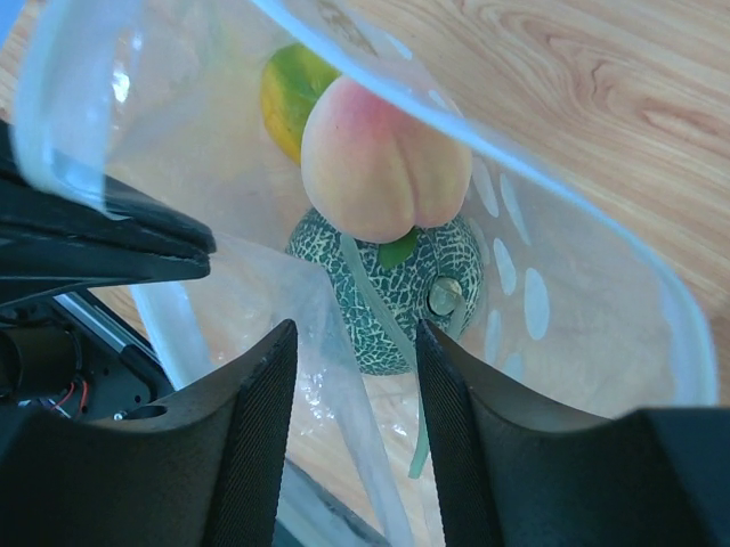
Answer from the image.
Which sits closer to the camera, the grey-green netted ball at (399, 285) or the spot at (172, 268), in this frame?
the spot at (172, 268)
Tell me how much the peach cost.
I can't tell the peach's price from a photo.
How far is the spot at (567, 386) away from the grey-green netted ball at (399, 285) in m?
0.170 meters
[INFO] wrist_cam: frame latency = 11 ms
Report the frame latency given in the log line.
11 ms
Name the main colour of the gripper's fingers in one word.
Black
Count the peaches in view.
One peach
